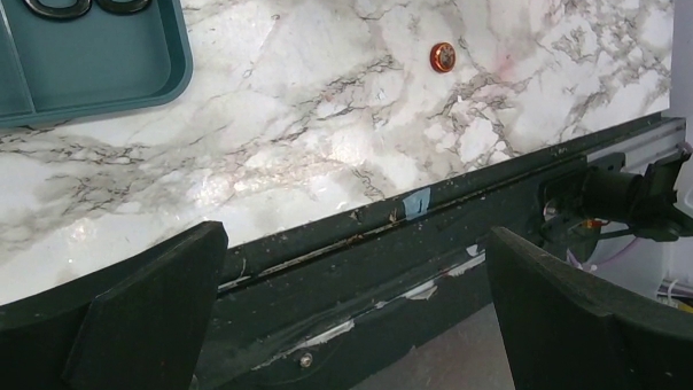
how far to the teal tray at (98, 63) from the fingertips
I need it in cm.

Approx. 19.1 cm.

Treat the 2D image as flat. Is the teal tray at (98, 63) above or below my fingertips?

Above.

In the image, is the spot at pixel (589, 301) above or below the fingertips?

Below.

